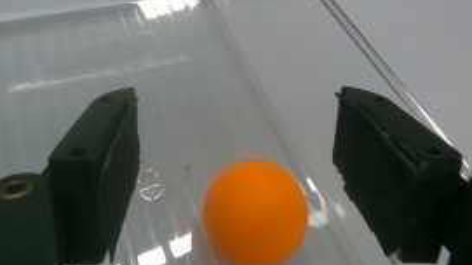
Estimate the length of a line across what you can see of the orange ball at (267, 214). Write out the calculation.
Real size ≈ 4.1 cm
Opposite edges: (204, 214), (307, 214)
Size in the image = 307 - 204 = 103 px
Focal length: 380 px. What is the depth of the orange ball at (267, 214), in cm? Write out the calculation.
Depth = focal length * real size / size in the image = 380 * 4.1 / 103 = 15.1 cm
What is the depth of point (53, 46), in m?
0.22
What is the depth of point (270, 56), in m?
0.24
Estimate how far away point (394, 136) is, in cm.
6.5
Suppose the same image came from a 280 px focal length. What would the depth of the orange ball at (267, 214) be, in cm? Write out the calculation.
Depth = focal length * real size / size in the image = 280 * 4.1 / 103 = 11.1 cm
